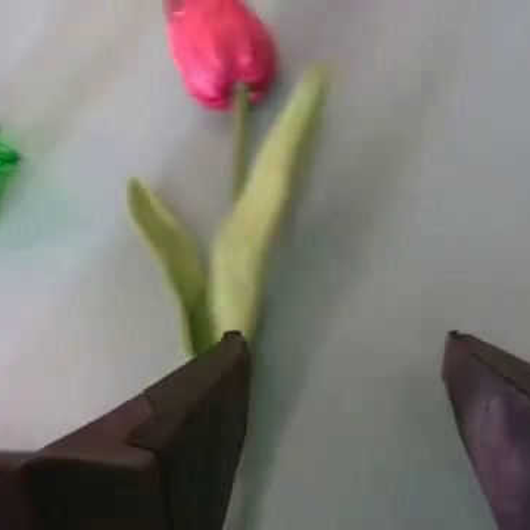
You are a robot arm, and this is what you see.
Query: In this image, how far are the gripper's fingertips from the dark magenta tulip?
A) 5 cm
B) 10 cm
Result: B
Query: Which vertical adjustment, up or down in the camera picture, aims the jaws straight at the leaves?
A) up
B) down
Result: A
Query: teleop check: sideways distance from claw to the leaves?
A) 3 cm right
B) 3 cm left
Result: B
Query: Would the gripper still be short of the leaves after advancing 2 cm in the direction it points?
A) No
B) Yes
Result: B
